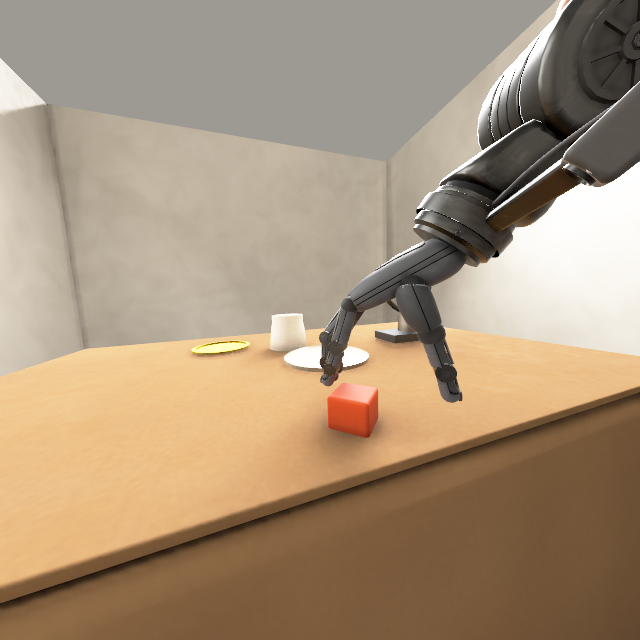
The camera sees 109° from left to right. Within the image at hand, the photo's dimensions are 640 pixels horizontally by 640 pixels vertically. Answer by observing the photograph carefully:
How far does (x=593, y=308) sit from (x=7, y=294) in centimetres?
391.5

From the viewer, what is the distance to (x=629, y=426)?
230 mm

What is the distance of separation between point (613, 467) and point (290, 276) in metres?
2.88

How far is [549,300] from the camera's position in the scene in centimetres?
161.1

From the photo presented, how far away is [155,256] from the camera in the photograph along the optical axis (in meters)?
2.46

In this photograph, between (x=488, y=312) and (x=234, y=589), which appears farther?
(x=488, y=312)

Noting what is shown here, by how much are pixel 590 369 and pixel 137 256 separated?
319.5cm

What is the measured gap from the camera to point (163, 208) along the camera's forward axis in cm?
244.2

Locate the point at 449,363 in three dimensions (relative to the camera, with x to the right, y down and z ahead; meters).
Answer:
(0.093, 0.031, 0.163)

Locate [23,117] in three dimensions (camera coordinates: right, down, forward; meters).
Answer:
(-2.399, -1.638, 1.846)

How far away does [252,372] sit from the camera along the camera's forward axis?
344 mm

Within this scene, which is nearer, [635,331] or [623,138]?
[623,138]

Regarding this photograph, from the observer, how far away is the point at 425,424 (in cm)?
19.4

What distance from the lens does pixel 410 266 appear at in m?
0.16

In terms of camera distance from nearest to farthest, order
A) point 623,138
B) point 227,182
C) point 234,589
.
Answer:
1. point 623,138
2. point 234,589
3. point 227,182

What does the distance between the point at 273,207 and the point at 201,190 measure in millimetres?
794

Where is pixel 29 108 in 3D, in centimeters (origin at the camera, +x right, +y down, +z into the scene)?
(-242.8, -176.8, 190.7)

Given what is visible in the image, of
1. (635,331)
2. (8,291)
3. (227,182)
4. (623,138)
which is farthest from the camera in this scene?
(227,182)

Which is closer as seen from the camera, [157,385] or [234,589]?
[234,589]

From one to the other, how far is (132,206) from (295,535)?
10.552ft

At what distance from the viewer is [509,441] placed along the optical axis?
18.6cm

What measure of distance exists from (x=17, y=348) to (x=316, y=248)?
2794mm

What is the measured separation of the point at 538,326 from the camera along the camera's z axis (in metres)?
1.68
